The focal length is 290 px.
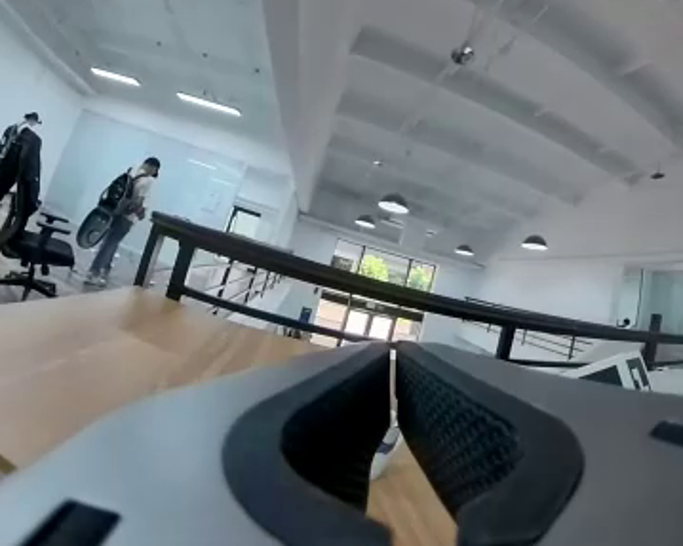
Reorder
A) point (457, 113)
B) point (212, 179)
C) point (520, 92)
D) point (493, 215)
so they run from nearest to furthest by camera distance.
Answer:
point (520, 92) → point (457, 113) → point (212, 179) → point (493, 215)

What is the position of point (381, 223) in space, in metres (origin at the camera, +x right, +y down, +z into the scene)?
(1.013, -1.258, 7.277)

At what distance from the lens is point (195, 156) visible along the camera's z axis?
19.132ft

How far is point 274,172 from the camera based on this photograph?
240.85 inches

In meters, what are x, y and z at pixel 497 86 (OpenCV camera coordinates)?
(2.162, -2.583, 3.081)

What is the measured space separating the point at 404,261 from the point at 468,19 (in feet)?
18.888

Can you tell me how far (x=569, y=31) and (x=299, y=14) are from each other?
9.497 feet

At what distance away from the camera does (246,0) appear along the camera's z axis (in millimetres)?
2786

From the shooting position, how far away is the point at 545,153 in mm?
4212

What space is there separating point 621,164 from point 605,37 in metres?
3.256

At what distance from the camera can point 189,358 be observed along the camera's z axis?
656mm

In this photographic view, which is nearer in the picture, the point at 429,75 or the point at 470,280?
the point at 429,75

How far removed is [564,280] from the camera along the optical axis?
5510mm

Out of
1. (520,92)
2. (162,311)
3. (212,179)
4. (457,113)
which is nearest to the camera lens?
(162,311)

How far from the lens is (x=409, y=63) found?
125.66 inches

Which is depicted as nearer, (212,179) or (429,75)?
(429,75)

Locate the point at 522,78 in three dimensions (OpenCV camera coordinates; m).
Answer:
(2.343, -2.495, 2.718)

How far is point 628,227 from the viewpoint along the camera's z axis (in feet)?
13.107

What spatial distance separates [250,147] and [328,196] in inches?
93.97

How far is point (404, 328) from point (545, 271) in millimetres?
3724

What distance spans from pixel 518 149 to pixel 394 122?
2481mm

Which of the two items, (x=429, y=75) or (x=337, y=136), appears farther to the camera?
(x=337, y=136)

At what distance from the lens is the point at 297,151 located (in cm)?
344.4
